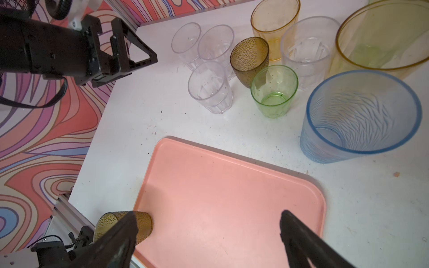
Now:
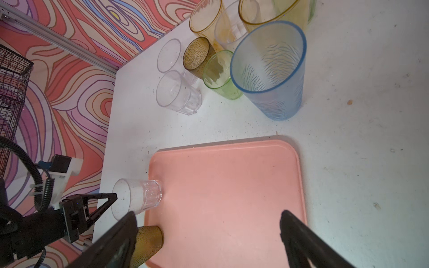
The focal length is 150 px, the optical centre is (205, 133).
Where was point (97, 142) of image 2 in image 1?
[98, 99]
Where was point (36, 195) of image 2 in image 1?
moved
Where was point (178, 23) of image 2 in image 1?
[225, 3]
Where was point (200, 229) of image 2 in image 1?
[195, 235]
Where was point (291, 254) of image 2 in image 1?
on the gripper
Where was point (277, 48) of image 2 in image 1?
[360, 98]
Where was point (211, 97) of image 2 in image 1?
[244, 104]
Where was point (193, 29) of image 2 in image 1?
[254, 24]
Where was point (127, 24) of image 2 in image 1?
out of view
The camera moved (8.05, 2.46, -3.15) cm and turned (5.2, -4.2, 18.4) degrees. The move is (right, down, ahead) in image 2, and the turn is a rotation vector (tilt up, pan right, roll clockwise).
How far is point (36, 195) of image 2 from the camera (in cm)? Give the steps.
In image 1: it moved, so can't triangulate
Estimated depth ≈ 26.1 cm
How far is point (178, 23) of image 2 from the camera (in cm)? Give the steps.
In image 1: (225, 3)
Lens distortion: small, but non-square pixels can throw off triangulation
Estimated depth ≈ 55.9 cm
